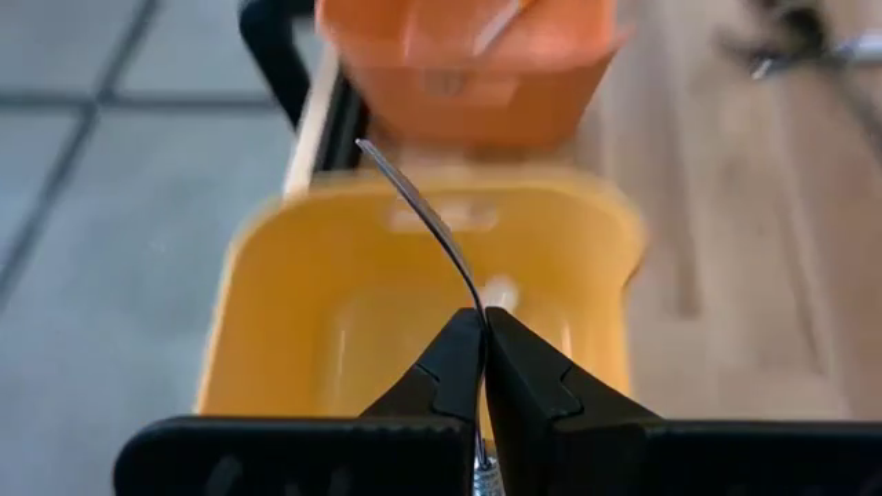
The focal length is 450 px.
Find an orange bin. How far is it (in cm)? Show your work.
Location: (458, 94)
Edges: (347, 73), (604, 73)
Apparent span = 604 - 347 = 257 px
Physical span ≈ 12.2 cm
Depth = focal length × physical span / apparent span = 450 × 12.2 / 257 = 21.4 cm
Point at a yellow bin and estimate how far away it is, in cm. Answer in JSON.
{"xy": [345, 291], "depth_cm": 20.5}
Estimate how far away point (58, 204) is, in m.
1.310
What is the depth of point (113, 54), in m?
1.551
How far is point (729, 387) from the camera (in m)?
0.189
